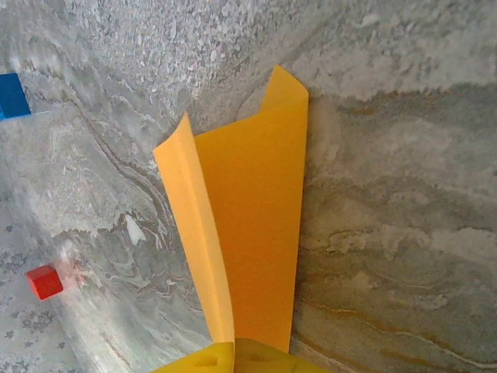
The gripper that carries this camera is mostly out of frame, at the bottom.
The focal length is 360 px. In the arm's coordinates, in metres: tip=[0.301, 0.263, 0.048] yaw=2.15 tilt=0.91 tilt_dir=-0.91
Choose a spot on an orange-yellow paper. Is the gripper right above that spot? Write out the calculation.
Orange-yellow paper: pixel (248, 162)
Where the gripper would land: (312, 306)
Error right in the image ≈ -0.015 m
Error up in the image ≈ 0.045 m
Image right, in the arm's axes = (cos(yaw), sin(yaw)) = (cos(2.15), sin(2.15)) = (-0.547, 0.837)
Image up, in the arm's axes = (-sin(yaw), cos(yaw)) = (-0.837, -0.547)
Move = error right * image right + error up * image up = -0.015 * (-0.547, 0.837) + 0.045 * (-0.837, -0.547) = (-0.029, -0.037) m
Target = tip + move = (0.301, 0.263) + (-0.029, -0.037) = (0.272, 0.226) m
Length of the move = sqrt((-0.029)^2 + (-0.037)^2) = 0.047 m
Lined up (within 0.02 m)? 0.047 >= 0.02, so no
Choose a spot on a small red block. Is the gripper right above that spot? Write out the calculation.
Small red block: pixel (44, 279)
Where the gripper would land: (312, 306)
Error right in the image ≈ -0.387 m
Error up in the image ≈ -0.207 m (as if seen from straight overhead; perspective puts the point's pixel above the landing spot)
Image right, in the arm's axes = (cos(yaw), sin(yaw)) = (cos(2.15), sin(2.15)) = (-0.547, 0.837)
Image up, in the arm's axes = (-sin(yaw), cos(yaw)) = (-0.837, -0.547)
Move = error right * image right + error up * image up = -0.387 * (-0.547, 0.837) + (-0.207) * (-0.837, -0.547) = (0.385, -0.211) m
Target = tip + move = (0.301, 0.263) + (0.385, -0.211) = (0.686, 0.052) m
Length of the move = sqrt(0.385^2 + (-0.211)^2) = 0.439 m
Lined up (within 0.02 m)? 0.439 >= 0.02, so no
